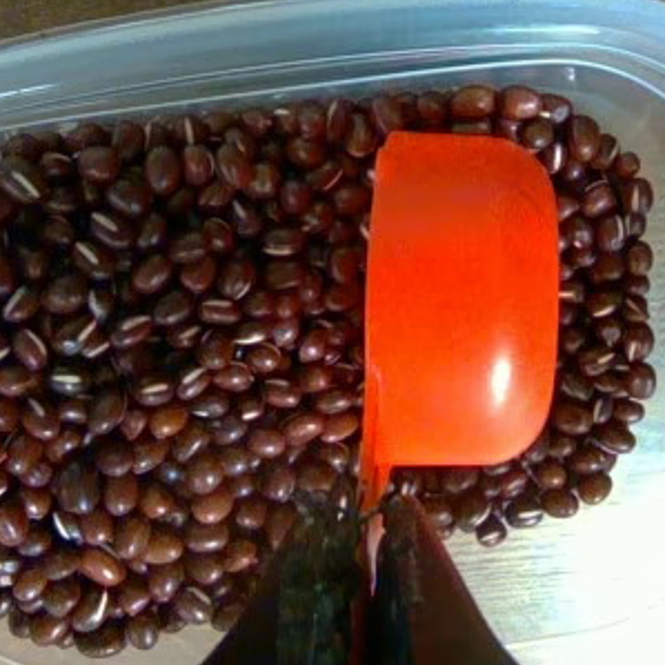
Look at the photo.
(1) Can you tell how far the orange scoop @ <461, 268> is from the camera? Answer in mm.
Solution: Approximately 108 mm.
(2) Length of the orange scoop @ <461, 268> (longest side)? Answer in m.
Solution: Approximately 0.053 m.
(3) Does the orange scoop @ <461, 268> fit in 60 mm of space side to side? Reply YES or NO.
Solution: YES.
